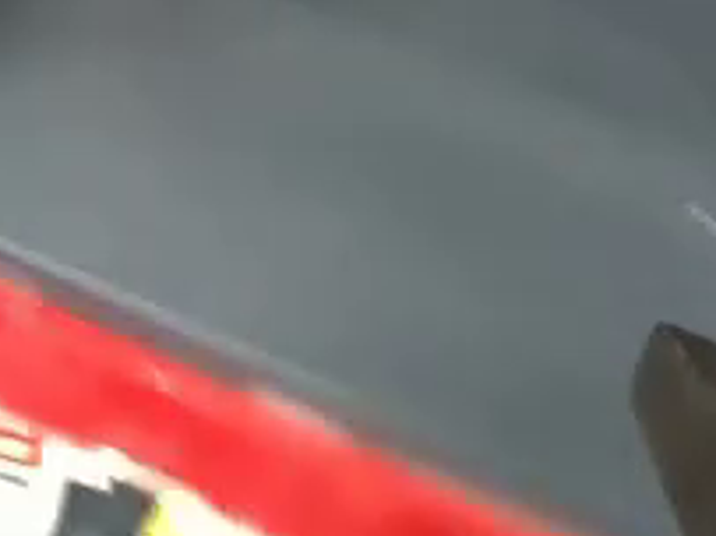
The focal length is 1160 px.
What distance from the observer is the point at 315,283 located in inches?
12.80

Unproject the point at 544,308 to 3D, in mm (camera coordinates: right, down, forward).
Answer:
(48, 12, 333)

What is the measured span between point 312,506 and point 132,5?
0.577ft

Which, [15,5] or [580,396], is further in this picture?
[15,5]

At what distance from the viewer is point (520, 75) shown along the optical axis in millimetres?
390

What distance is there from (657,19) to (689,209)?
0.08 meters

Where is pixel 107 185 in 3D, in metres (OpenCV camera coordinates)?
(-0.071, -0.024, 0.335)

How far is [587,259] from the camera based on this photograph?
0.35 metres

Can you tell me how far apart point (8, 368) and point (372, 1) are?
0.563ft

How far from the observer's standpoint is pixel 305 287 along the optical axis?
324mm

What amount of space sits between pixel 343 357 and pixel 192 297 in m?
0.04

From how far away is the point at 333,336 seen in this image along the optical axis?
315mm

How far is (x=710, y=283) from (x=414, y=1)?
5.16 inches

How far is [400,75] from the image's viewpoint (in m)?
0.38

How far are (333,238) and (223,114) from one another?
0.182 ft

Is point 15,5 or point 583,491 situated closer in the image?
point 583,491

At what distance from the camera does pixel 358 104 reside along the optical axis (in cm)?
37.2

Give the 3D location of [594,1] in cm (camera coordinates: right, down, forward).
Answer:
(7.2, -8.4, 41.8)

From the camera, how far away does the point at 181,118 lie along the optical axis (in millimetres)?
356

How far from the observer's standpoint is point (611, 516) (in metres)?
0.30

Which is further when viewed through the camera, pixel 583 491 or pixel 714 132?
pixel 714 132
